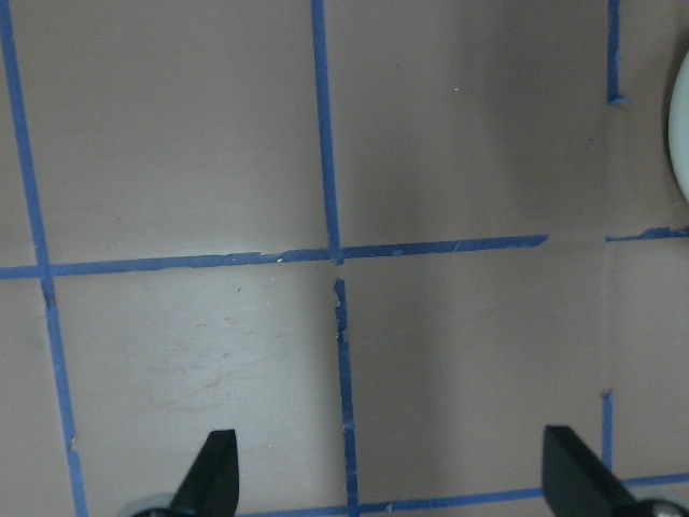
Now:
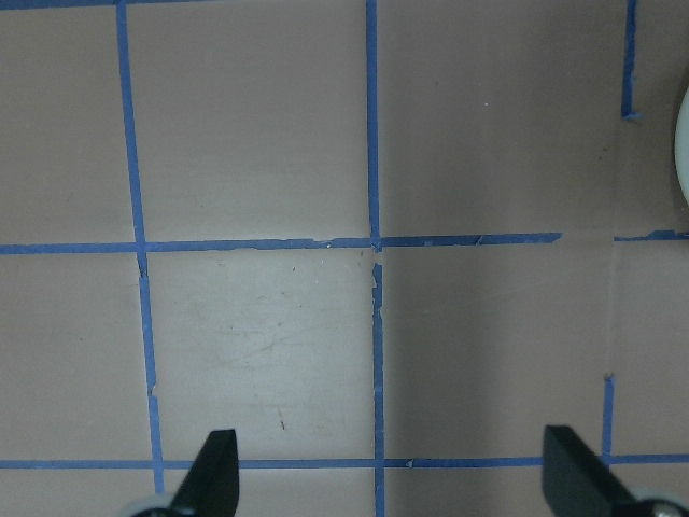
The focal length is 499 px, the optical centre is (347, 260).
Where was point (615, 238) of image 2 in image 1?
[606, 238]
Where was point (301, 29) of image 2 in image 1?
out of view
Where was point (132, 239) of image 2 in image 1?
[33, 262]
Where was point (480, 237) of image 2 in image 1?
[457, 243]
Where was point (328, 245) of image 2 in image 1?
[279, 259]
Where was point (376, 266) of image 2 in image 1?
[338, 281]
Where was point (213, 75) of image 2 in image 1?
[128, 57]
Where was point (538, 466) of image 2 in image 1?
[530, 499]
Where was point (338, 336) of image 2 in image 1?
[296, 366]
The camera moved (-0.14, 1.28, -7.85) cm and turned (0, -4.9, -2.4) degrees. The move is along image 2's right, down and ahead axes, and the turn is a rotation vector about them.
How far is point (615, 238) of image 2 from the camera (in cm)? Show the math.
Same point in image 1: (606, 238)
Lens distortion: small
Corrected for the turn = (606, 238) rotated by (0, 4.9, 2.4) degrees = (664, 249)
Disparity in x = 664 - 615 = 49 px
Pixels from centre = 664 - 347 = 317 px
Depth = (focal length * move right - pixels from centre * move ahead) / disparity = (499 * (-0.14) - 317 * (-7.85)) / 49 = (-69.86 - (-2488.45)) / 49 = 2418.59 / 49 = 49.4 cm
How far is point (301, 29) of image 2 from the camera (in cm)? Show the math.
Same point in image 1: out of view, so can't triangulate
Depth by eye ~ 47.3 cm
